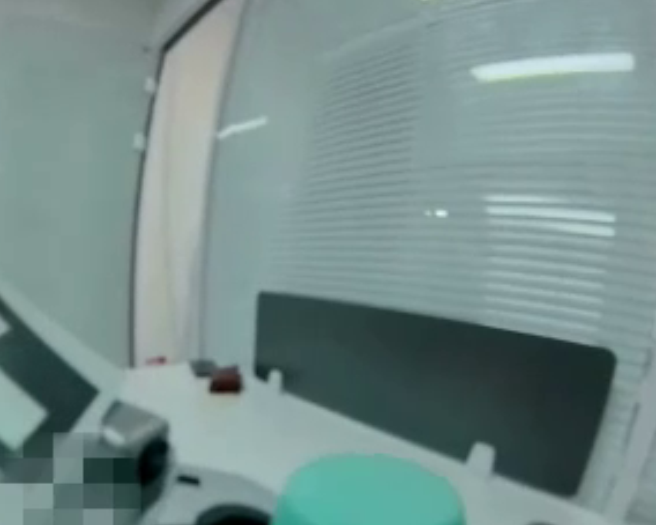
The spot at pixel (384, 183) has a depth from the camera of 731mm.
Along the camera's viewing axis, the spot at pixel (525, 287) is 505mm out.
The distance from the camera to the spot at pixel (370, 183) comes out to 756mm.
The spot at pixel (562, 160) lies at roughly 499mm from the camera.
